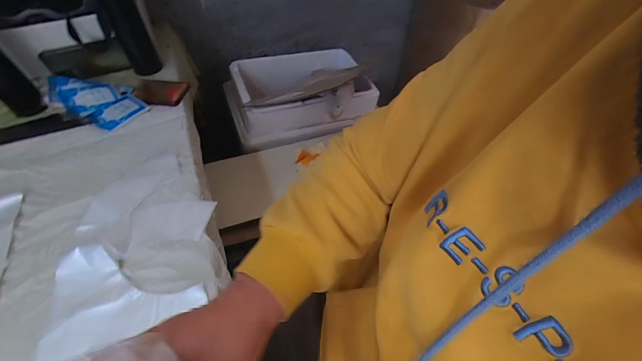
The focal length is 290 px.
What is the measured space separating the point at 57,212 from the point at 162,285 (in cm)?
22.3

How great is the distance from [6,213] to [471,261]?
2.014 feet

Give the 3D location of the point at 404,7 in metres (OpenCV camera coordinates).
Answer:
(0.314, -0.652, 1.096)

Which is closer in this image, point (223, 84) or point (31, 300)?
point (31, 300)

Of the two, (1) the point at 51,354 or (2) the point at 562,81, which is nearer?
(2) the point at 562,81

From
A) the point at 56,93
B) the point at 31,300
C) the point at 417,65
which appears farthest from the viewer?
the point at 417,65

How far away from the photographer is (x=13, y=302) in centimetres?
36.4

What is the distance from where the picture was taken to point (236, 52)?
38.28 inches

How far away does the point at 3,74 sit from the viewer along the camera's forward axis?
52.6cm

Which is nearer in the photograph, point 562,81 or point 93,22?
point 562,81

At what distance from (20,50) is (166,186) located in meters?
0.438

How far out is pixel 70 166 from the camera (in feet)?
1.597

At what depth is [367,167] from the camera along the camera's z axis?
30.1 centimetres

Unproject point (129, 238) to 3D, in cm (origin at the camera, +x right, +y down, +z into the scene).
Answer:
(-26.8, 8.2, 40.6)

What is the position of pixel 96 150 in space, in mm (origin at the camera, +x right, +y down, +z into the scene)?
(-390, -52, 504)

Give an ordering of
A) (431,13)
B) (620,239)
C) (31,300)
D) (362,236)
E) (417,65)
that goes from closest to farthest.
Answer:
1. (620,239)
2. (362,236)
3. (31,300)
4. (431,13)
5. (417,65)

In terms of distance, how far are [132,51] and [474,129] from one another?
2.351ft

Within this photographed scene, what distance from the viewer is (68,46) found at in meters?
0.571

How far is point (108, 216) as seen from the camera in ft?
1.419

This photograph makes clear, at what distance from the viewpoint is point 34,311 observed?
0.359 metres

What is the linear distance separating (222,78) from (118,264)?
0.787 metres

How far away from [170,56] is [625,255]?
858 millimetres

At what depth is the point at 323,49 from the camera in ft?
3.260
